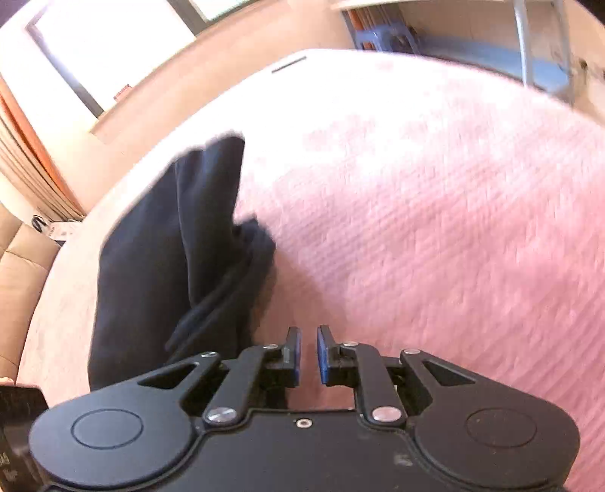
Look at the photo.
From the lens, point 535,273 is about 14.9 cm away.
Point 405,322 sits 18.0 cm from the camera.
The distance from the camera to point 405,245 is 21.6 cm.
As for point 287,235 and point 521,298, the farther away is point 287,235.
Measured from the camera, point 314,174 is 33.7 cm away.
